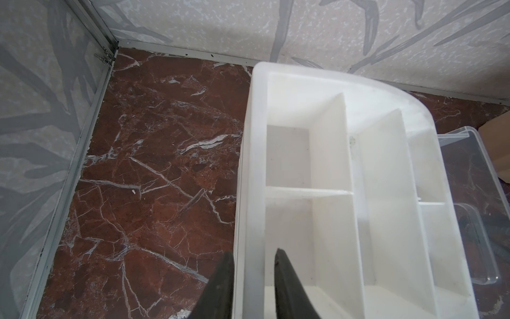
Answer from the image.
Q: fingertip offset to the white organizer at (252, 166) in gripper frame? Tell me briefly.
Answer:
1 mm to the left, 45 mm up and 16 mm forward in the hand's frame.
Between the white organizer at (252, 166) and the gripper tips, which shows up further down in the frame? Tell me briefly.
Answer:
In the frame, the gripper tips appear further down.
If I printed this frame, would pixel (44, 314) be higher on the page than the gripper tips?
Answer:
No.
